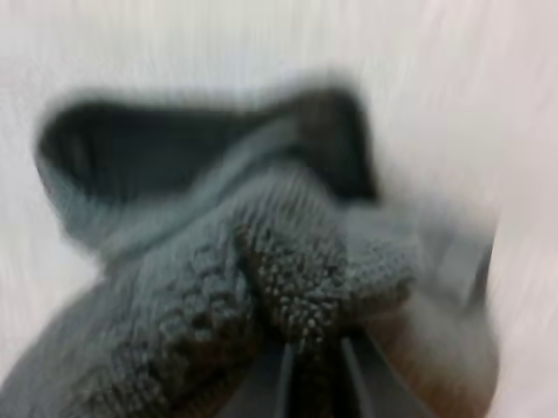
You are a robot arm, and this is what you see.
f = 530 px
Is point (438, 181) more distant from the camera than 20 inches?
no
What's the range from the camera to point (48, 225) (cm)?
26.6 centimetres
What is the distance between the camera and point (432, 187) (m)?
0.275 metres
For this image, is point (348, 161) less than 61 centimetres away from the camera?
yes
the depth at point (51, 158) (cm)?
25.9 centimetres
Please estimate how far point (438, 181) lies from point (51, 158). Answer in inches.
7.6 inches
